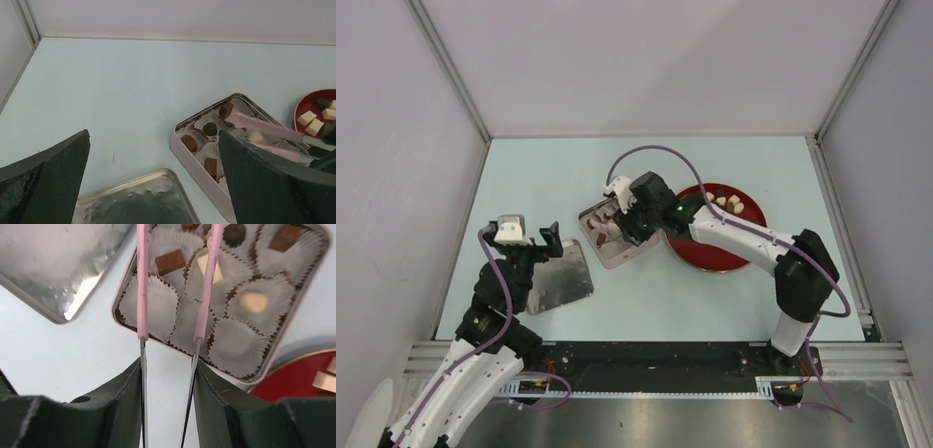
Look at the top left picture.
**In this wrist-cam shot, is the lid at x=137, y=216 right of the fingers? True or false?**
False

